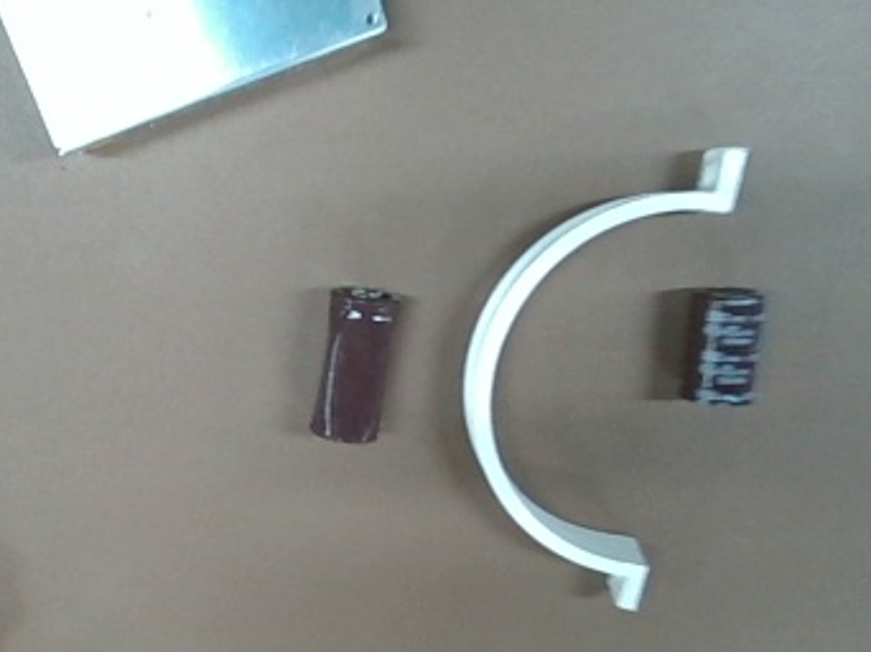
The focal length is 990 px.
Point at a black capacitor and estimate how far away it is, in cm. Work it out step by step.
Position in the image: (727, 317)
Endpoints: (718, 403), (730, 289)
Size in the image = sqrt((730 - 718)**2 + (403 - 289)**2) = 115 px
True size ~ 4.7 cm
Distance from the camera = focal length * true size / size in the image = 990 * 4.7 / 115 = 40.5 cm
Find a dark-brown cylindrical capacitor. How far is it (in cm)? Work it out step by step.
Position in the image: (360, 311)
Endpoints: (341, 442), (367, 289)
Size in the image = sqrt((367 - 341)**2 + (442 - 289)**2) = 155 px
True size ~ 6.4 cm
Distance from the camera = focal length * true size / size in the image = 990 * 6.4 / 155 = 40.9 cm
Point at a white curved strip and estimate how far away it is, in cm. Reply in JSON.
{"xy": [607, 553], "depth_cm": 43.3}
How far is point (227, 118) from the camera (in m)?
0.399
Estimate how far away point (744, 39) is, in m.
0.390
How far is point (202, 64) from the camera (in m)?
0.357
